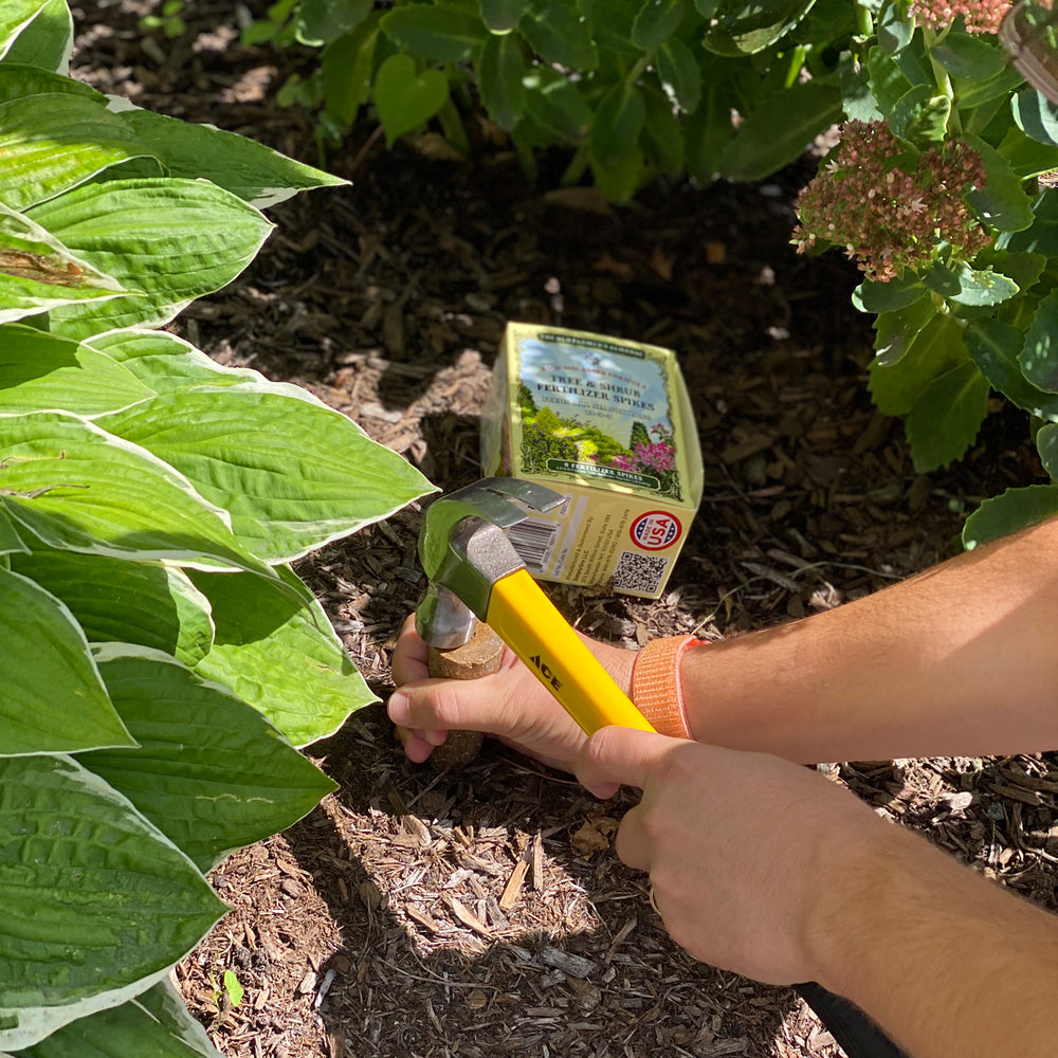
**How far should the jaws open to grab the pink flower cluster located at (891, 202) in cm? Round it. Leave out the unit.**
11

**Seen from the camera, which is farther off, the variegated hosta leaf located at (273, 464) or the fertilizer spike box located at (596, 454)?**
fertilizer spike box

**open gripper how much for the yellow hammer handle in cm? Round it. Leave out the unit.**
3

**How wide is the orange wristband, for grasping purposes in cm? Round it. Leave out the unit.**
3

**Please report the distance between the lens and the pink flower cluster located at (891, 202). (Unit: cm) Round it. Leave out the unit.**
100

